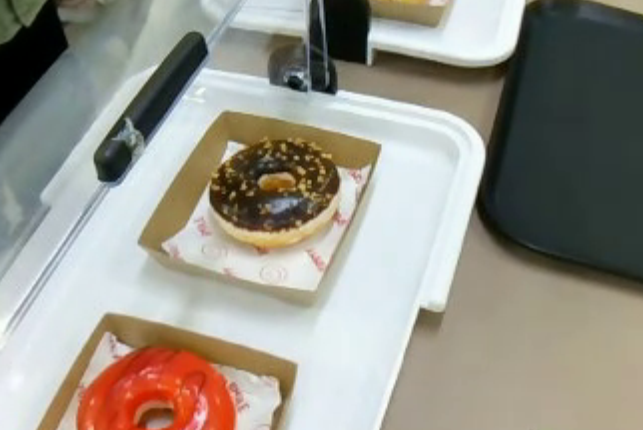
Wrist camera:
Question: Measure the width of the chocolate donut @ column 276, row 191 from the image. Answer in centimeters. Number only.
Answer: 9

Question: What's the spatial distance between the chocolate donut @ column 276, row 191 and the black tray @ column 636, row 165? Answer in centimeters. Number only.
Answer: 30

